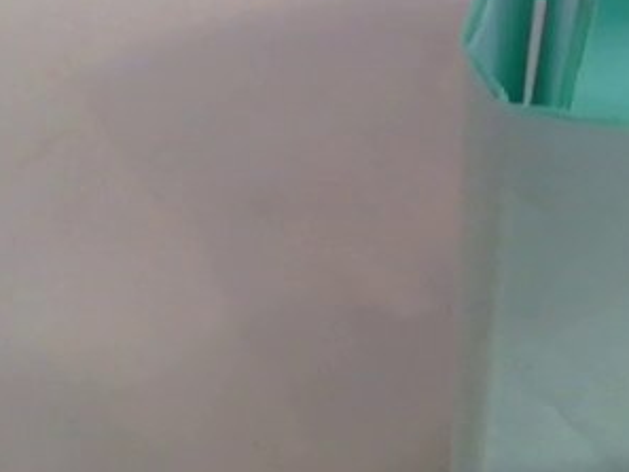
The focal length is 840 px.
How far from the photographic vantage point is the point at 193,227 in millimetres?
192

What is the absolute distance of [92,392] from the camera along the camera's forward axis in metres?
0.176

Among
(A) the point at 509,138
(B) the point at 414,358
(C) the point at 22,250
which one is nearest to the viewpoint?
(A) the point at 509,138

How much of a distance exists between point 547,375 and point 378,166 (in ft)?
0.382

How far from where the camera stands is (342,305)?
0.574ft

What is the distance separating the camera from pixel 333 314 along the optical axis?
175 mm

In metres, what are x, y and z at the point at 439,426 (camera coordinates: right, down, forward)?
(0.024, 0.037, 0.158)

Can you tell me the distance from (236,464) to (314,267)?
43mm

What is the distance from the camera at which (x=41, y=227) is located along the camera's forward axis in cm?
20.0

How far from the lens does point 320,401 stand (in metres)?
0.166

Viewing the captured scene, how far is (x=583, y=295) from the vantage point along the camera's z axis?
70 mm

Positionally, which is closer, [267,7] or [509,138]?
[509,138]

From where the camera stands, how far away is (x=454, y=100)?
19.6 cm

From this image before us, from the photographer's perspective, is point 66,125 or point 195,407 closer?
point 195,407

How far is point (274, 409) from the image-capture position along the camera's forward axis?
16.7 centimetres

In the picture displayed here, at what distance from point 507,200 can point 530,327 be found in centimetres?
1.5

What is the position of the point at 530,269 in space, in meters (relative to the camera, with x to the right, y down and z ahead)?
(0.018, 0.003, 0.069)

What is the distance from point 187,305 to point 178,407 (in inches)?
0.88

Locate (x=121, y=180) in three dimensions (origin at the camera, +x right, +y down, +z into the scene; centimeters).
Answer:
(-4.4, -1.3, 20.2)

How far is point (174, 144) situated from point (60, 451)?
7.4 centimetres

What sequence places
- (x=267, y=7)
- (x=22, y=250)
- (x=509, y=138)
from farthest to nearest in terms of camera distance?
(x=267, y=7) > (x=22, y=250) > (x=509, y=138)

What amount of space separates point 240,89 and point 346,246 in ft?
0.175

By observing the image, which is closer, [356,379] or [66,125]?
[356,379]
